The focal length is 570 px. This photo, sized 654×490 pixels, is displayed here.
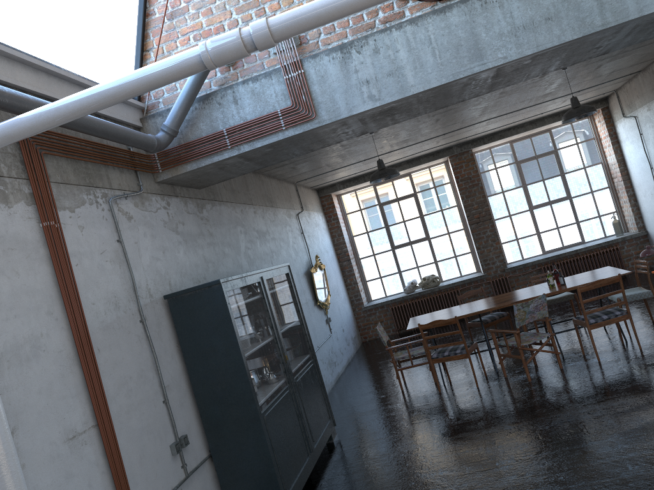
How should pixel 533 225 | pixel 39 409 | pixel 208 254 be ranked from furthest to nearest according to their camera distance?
pixel 533 225, pixel 208 254, pixel 39 409

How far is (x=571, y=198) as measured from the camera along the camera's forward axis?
13472mm

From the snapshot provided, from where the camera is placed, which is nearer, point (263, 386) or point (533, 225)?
point (263, 386)

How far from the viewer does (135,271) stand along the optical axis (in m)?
4.87

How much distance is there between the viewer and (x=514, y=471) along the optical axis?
4.85 meters

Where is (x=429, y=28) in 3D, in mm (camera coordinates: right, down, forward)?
(928, -1964, 5129)

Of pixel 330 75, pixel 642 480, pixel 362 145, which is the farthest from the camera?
pixel 362 145

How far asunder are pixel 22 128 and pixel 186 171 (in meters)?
3.28

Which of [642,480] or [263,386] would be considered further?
[263,386]

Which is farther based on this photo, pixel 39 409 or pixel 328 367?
pixel 328 367

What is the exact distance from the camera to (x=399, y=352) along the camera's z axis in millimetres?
8887

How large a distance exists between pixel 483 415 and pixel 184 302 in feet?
11.8

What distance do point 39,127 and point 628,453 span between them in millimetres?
4782

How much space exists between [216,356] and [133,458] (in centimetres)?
117

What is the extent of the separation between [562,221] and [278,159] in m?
9.49

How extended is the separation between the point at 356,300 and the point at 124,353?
9.69m

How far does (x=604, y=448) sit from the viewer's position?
4783mm

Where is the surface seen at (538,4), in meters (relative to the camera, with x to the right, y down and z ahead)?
(1.85, -2.10, 4.94)

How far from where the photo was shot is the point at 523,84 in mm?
8548

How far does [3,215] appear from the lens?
3578 millimetres

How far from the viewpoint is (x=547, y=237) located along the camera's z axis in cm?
1363

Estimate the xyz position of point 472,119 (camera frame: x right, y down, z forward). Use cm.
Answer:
(266, -229, 1034)

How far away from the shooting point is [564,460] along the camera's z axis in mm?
4775
